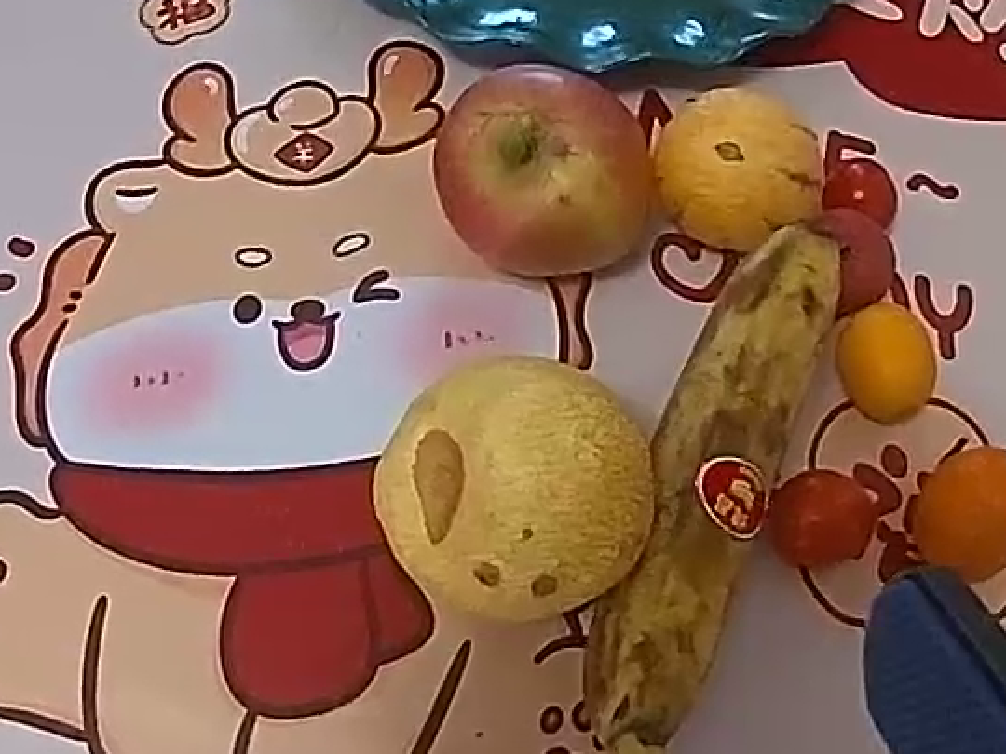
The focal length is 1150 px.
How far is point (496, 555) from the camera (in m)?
0.254
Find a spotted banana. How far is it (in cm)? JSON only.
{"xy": [725, 479], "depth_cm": 27.9}
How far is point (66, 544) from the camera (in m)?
0.315
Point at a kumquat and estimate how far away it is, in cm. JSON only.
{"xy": [887, 363], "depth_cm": 31.7}
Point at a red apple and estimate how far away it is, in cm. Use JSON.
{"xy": [539, 172], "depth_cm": 32.4}
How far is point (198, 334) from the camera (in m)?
0.354
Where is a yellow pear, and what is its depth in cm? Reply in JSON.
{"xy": [515, 488], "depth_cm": 25.4}
